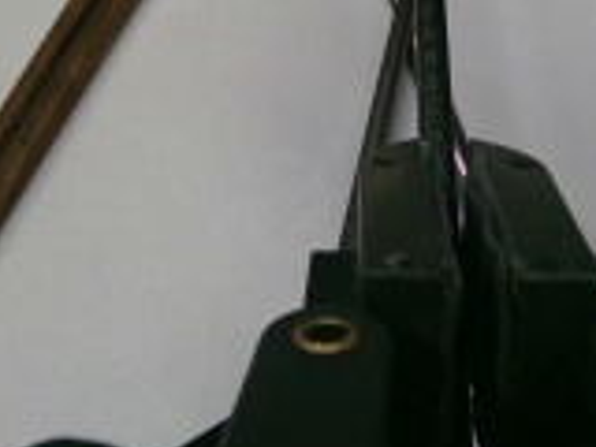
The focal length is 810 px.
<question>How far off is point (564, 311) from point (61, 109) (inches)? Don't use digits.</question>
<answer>Six inches</answer>
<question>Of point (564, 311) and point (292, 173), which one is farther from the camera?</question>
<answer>Point (292, 173)</answer>
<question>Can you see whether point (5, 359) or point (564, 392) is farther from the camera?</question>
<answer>Point (5, 359)</answer>
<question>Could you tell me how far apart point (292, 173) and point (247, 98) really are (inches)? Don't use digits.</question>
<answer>One inch</answer>
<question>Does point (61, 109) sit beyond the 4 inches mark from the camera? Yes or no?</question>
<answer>Yes</answer>
